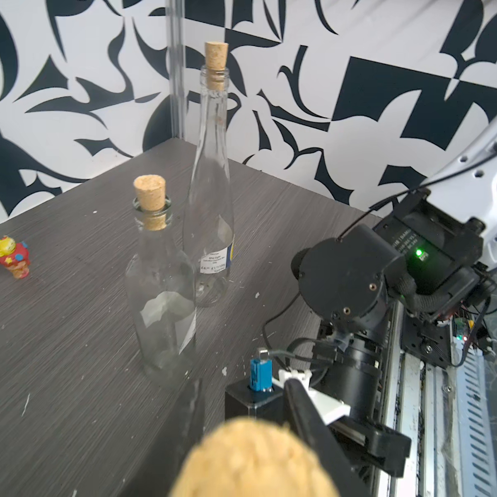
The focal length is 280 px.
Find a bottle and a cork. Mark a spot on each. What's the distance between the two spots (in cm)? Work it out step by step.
Bottle: pixel (208, 232), depth ≈ 36.1 cm
Cork: pixel (150, 185), depth ≈ 20.6 cm
Gap across the image ≈ 3.9 cm
Depth gap = 36.1 - 20.6 = 15.5 cm
Distance = sqrt(gap across the image^2 + depth gap^2) = sqrt(3.9^2 + 15.5^2) = 16.0 cm
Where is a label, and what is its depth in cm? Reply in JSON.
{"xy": [216, 261], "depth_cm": 39.0}
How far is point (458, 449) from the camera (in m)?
0.346
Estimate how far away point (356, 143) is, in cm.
69.8
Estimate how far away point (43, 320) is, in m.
0.410
